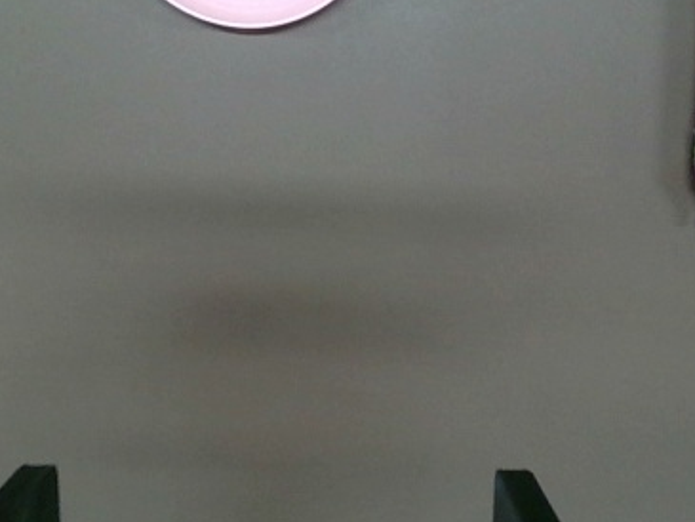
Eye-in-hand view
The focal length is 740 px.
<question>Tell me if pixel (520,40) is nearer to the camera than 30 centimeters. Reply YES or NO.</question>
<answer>NO</answer>
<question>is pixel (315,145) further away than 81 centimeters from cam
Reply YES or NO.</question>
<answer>NO</answer>
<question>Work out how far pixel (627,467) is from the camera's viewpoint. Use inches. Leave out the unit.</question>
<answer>25.2</answer>
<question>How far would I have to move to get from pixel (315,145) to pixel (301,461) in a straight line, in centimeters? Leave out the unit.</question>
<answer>26.5</answer>
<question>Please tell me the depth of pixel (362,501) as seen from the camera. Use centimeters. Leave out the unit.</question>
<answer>64.1</answer>
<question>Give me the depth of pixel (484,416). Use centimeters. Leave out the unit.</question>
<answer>62.3</answer>
